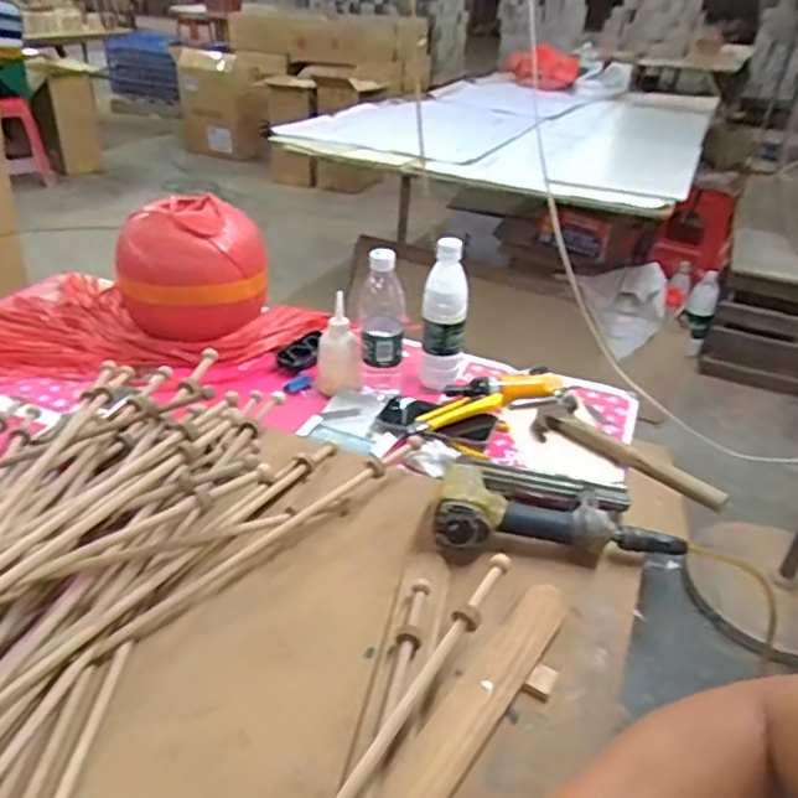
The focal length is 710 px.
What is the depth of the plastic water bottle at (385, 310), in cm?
100.2
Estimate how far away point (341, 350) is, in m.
1.01
